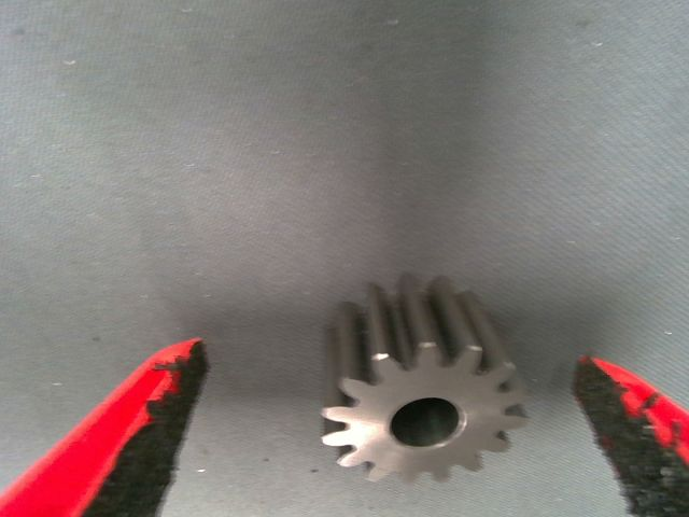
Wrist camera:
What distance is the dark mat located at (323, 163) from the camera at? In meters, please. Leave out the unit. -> 0.084
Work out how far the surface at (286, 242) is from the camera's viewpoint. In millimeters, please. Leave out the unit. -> 92
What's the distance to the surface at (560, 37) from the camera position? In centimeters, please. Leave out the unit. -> 7.5
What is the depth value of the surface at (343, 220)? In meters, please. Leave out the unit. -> 0.090
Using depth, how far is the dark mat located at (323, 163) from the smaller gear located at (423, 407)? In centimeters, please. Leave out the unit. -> 5.7
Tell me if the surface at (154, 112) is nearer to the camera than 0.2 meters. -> yes
